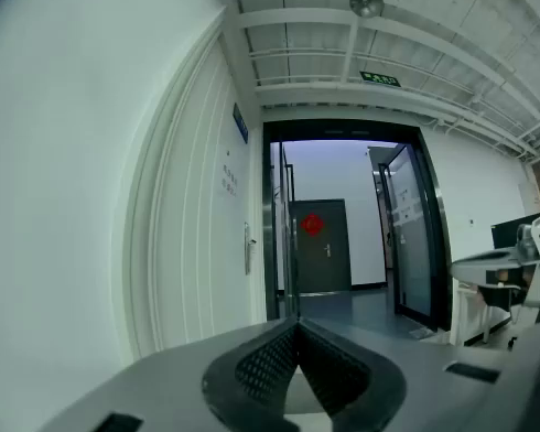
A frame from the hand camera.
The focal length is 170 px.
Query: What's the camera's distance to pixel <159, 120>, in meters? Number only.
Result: 0.33
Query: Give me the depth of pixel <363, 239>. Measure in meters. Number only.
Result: 3.56
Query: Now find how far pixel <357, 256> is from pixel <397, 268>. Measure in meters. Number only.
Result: 1.78
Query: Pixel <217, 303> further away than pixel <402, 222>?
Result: no
